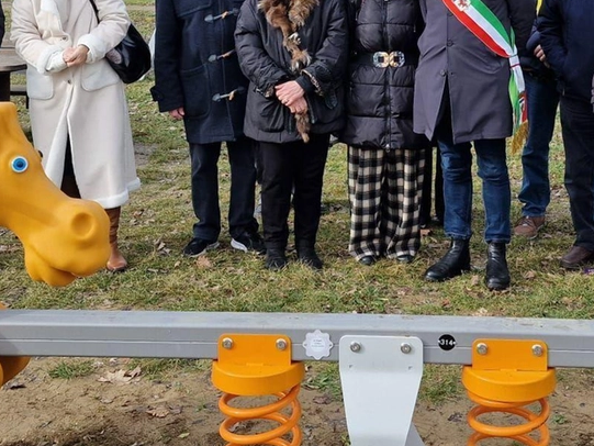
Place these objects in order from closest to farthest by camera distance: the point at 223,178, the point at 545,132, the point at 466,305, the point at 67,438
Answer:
1. the point at 67,438
2. the point at 466,305
3. the point at 545,132
4. the point at 223,178

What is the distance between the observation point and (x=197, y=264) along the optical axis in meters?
5.76

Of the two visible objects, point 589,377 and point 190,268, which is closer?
point 589,377

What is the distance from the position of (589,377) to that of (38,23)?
3059 millimetres

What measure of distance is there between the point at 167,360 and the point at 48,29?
182 cm

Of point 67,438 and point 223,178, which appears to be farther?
point 223,178

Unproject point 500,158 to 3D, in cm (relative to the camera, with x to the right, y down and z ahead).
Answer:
(95, -30, 516)

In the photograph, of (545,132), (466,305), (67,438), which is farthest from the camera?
(545,132)

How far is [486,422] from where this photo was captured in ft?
12.8

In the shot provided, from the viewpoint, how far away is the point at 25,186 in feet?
10.3

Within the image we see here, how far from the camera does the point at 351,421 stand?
121 inches

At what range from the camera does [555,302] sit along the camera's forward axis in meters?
4.97

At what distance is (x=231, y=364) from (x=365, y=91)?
8.23 ft

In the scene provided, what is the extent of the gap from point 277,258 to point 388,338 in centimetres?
260

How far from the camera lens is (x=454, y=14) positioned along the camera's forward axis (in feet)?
16.3

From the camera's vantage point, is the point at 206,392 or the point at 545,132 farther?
the point at 545,132

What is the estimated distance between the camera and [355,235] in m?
5.66

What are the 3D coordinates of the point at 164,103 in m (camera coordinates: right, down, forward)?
(-0.66, -0.60, 5.73)

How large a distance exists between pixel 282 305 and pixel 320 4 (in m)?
1.43

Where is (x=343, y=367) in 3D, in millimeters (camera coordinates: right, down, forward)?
(127, 391, 3054)

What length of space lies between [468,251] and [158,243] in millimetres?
1768

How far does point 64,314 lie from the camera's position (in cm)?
320

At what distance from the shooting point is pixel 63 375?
14.6 ft
